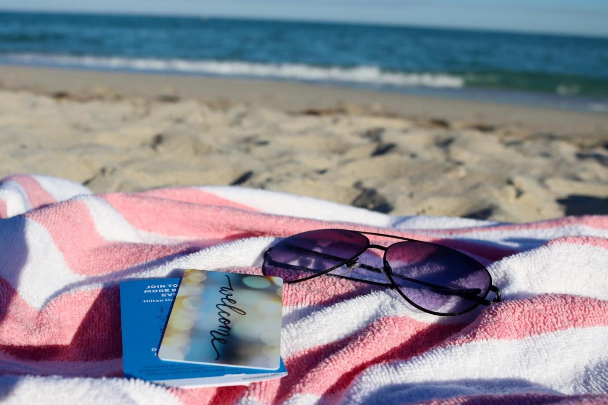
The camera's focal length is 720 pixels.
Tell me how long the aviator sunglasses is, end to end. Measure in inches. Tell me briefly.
I'd put the aviator sunglasses at 5.4 inches.
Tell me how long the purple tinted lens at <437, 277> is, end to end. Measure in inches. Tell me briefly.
I'd put the purple tinted lens at <437, 277> at 2.4 inches.
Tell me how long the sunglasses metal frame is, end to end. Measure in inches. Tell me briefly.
I'd put the sunglasses metal frame at 5.3 inches.
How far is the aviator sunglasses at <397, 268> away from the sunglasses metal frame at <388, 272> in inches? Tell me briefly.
About 1.0 inches, straight-line.
